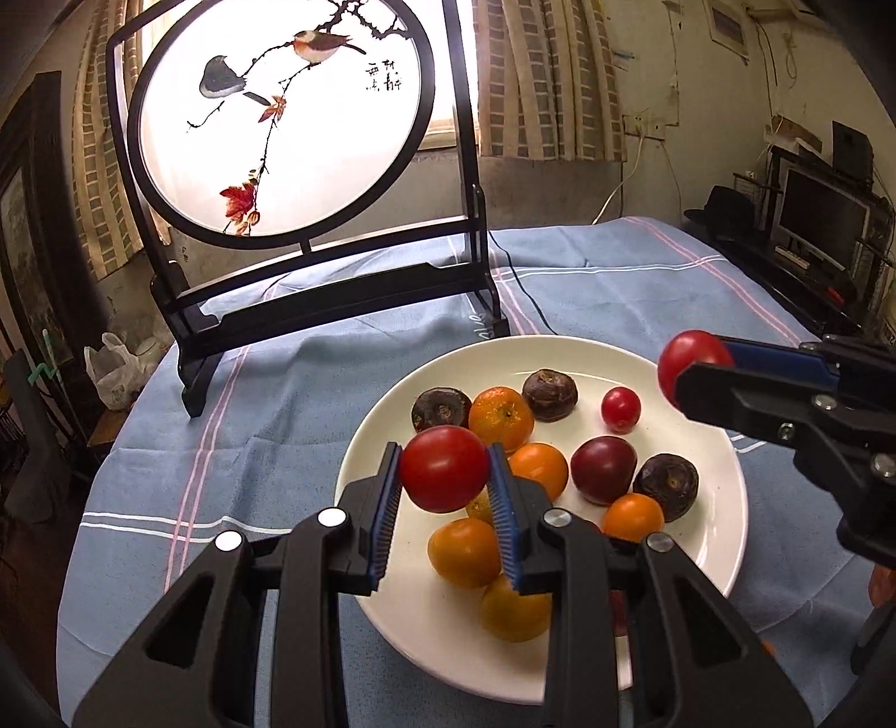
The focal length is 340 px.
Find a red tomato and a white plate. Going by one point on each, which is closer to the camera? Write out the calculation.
Red tomato: at (443, 466), depth ≈ 10.3 cm
White plate: at (427, 617), depth ≈ 13.9 cm
Depths: 10.3 < 13.9
Answer: red tomato
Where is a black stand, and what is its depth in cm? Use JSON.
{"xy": [203, 337], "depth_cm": 32.8}
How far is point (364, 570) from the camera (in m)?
0.06
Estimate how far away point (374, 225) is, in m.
0.95
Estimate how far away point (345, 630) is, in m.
0.15
